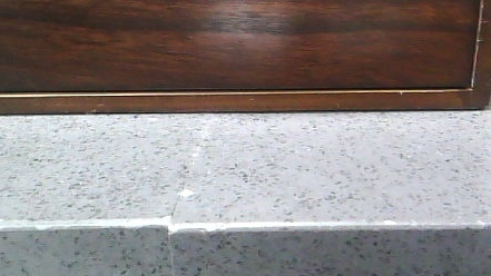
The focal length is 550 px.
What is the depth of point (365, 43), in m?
0.331
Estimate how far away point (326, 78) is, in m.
0.340
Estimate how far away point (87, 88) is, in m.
0.344
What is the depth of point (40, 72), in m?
0.339
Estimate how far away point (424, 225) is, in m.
0.239
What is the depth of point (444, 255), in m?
0.242
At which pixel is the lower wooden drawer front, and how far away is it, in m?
(41, 8), 0.325 m
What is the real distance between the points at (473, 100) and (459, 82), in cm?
1.5
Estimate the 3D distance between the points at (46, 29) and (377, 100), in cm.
20.6
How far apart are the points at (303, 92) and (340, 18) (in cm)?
5.2
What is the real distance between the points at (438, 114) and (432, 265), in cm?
12.3
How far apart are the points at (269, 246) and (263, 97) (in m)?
0.127
